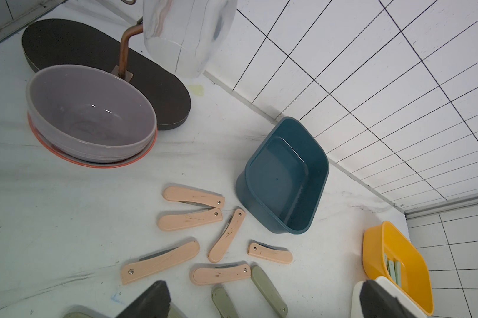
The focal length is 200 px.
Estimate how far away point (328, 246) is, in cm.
47.6
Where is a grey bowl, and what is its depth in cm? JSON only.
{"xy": [90, 113], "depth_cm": 25.2}
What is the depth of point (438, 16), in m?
0.338
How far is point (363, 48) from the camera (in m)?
0.391
